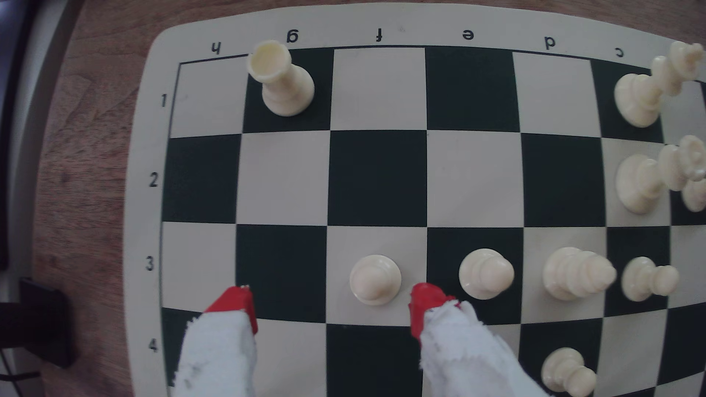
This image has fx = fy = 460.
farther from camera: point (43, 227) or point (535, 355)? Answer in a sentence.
I'd go with point (43, 227).
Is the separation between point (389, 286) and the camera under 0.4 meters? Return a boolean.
true
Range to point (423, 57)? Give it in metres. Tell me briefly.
Close to 0.175 meters.
